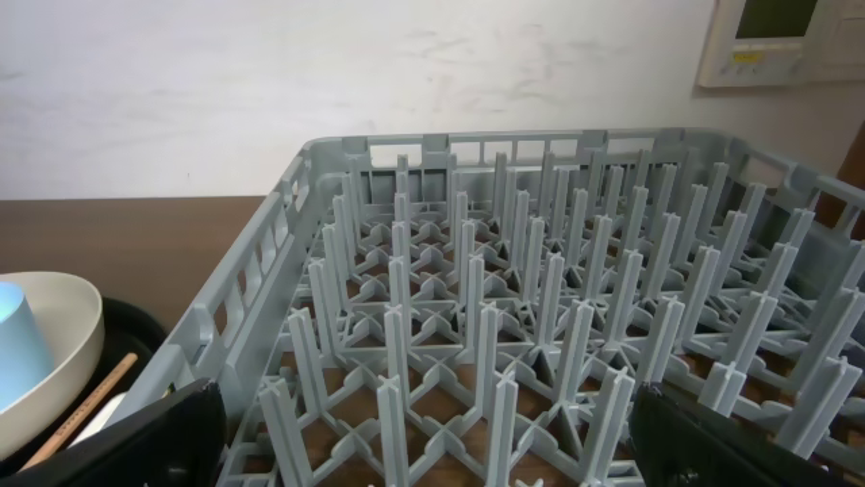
Query: I need to center on the rack @ (542,311). Shift left or right?
Result: right
Query: what's the side-to-side gap from the fingers to the plate @ (68,325)
Result: left by 27.3 cm
Query: After going 50 cm forward, am I still short of the plate @ (68,325)?
Result: no
Query: Along the gripper's pointing direction, would the rack @ (542,311) lie beyond a 40 cm advance?
Result: no
